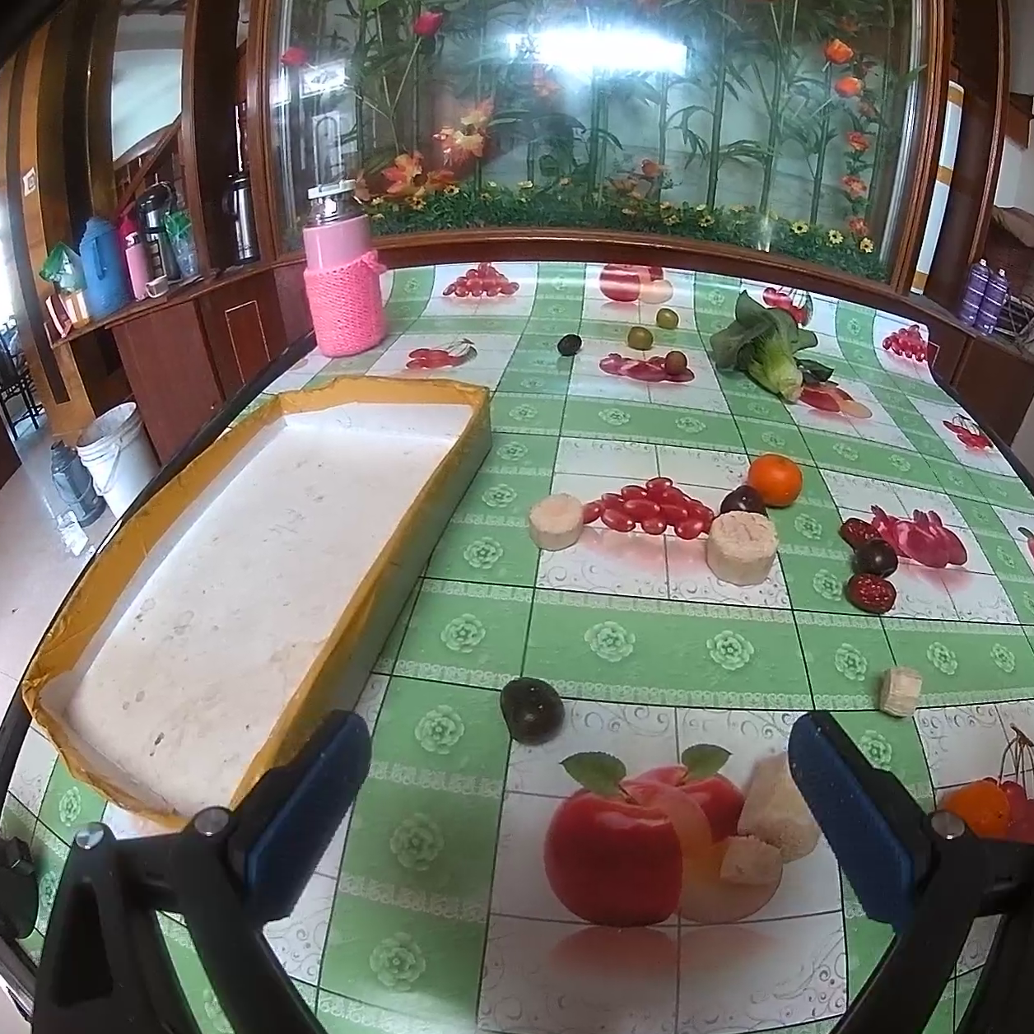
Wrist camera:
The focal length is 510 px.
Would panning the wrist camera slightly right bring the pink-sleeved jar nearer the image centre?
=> No
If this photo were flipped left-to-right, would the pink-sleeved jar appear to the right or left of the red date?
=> Right
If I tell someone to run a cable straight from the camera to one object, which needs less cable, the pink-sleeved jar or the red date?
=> The red date
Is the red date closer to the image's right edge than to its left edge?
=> Yes
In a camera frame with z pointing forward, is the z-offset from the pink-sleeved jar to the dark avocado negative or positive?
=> Negative
